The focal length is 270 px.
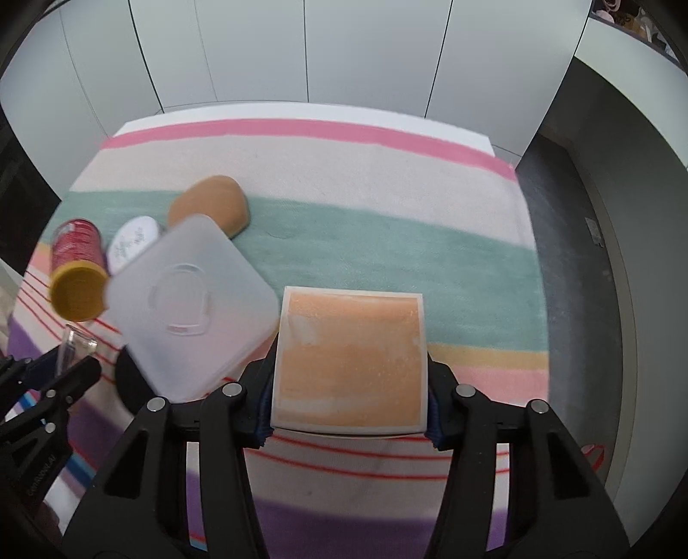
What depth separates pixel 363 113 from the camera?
248 millimetres

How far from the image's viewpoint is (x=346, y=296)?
92mm

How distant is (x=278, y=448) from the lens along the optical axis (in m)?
0.115

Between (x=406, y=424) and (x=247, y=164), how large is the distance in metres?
0.220

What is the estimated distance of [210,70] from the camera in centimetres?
80.5

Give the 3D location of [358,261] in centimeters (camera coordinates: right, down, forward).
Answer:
(0.8, -0.6, 16.7)

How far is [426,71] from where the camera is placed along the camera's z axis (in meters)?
0.687

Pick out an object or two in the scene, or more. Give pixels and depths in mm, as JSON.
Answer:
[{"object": "orange box", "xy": [351, 361], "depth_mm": 82}, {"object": "frosted plastic container", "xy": [189, 310], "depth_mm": 112}]

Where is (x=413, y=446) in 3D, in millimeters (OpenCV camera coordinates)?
(37, 95, 118)

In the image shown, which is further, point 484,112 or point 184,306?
point 484,112

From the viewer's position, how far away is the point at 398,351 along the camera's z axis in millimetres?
83

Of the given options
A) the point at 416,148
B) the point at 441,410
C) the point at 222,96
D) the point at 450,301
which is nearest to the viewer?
the point at 441,410

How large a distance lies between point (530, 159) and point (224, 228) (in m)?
1.385

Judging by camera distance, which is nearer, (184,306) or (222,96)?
(184,306)

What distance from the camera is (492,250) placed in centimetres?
17.5

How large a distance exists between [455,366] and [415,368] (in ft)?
0.244

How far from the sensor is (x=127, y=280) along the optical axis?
109 mm

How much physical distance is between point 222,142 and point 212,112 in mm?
84
